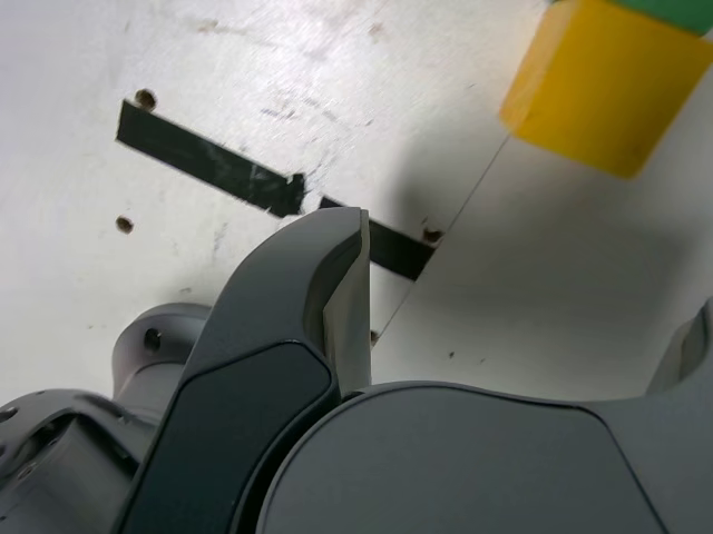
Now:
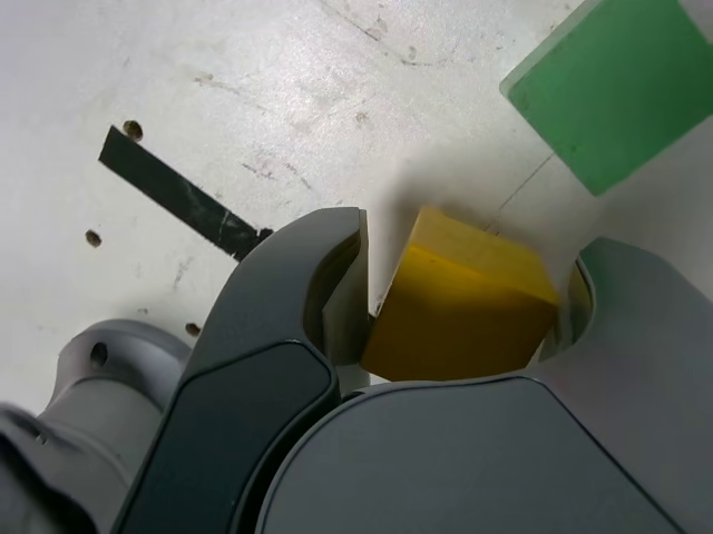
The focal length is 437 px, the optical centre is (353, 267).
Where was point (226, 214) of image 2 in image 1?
[253, 167]
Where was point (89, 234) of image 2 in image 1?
[120, 221]
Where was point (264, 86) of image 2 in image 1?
[271, 19]
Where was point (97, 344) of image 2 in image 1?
[148, 331]
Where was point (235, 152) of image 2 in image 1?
[253, 99]
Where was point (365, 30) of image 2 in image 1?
out of view
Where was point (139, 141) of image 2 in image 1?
[153, 110]
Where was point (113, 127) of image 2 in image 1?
[125, 101]
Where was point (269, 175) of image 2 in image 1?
[290, 115]
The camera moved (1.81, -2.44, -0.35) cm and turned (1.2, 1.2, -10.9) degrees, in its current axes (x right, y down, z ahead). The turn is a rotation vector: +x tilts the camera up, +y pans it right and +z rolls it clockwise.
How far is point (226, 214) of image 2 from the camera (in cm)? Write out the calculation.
Match in image 1: (253, 167)
Lens distortion: small
Corrected for the turn = (253, 167) rotated by (-1.2, -1.2, 10.9) degrees = (264, 158)
Shift in y = 158 - 214 = -56 px
Pixels from centre = 158 - 267 = -109 px
Depth = (focal length * move down - pixels from centre * move ahead) / shift = (437 * (-2.44) - (-109) * (-0.35)) / (-56) = (-1066.28 - 38.15) / (-56) = -1104.43 / (-56) = 19.7 cm
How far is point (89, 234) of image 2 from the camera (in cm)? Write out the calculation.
Match in image 1: (120, 221)
Lens distortion: small
Corrected for the turn = (120, 221) rotated by (-1.2, -1.2, 10.9) degrees = (121, 185)
Shift in y = 185 - 234 = -49 px
Pixels from centre = 185 - 267 = -82 px
Depth = (focal length * move down - pixels from centre * move ahead) / shift = (437 * (-2.44) - (-82) * (-0.35)) / (-49) = (-1066.28 - 28.7) / (-49) = -1094.98 / (-49) = 22.3 cm
